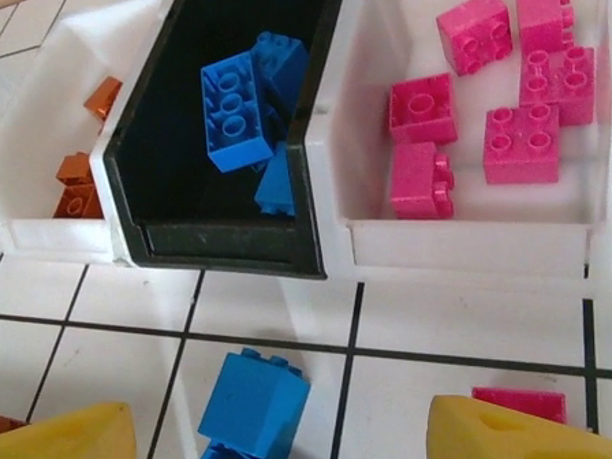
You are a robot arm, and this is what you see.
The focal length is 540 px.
(1) Is it accurate to tell a viewer of this photo that the blue lego at <256, 405> sits on the right side of the pink brick at <519, 155>?
[a] yes
[b] no
Solution: [b] no
(2) For someone facing the camera, would it be right to tell them the pink lego at <474, 29> is on their left compared to the blue lego at <256, 405>?
[a] no
[b] yes
Solution: [b] yes
(3) In the camera image, with column numbers increasing rightward, does the pink brick at <519, 155> have a larger or smaller column number than the gripper?
[a] smaller
[b] larger
Solution: [b] larger
(4) Which border of the frame, left or right, lies furthest from the pink lego at <474, 29>?
[a] left
[b] right
Solution: [a] left
